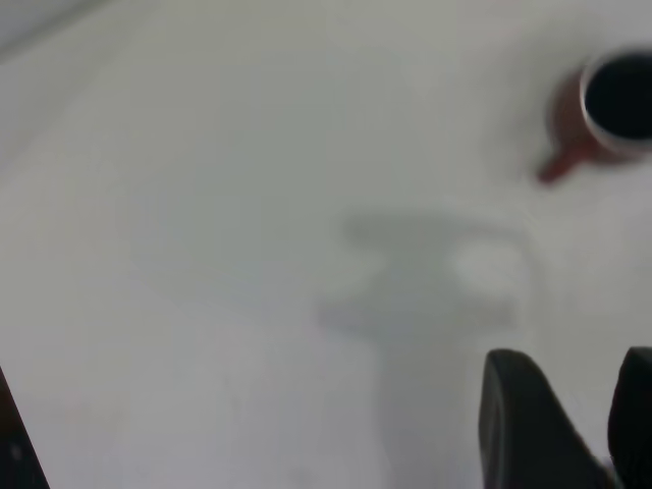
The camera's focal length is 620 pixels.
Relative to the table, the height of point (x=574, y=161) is 1.6 centimeters.
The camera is 56.1 centimeters above the table.
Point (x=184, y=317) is 0.0 centimeters above the table.
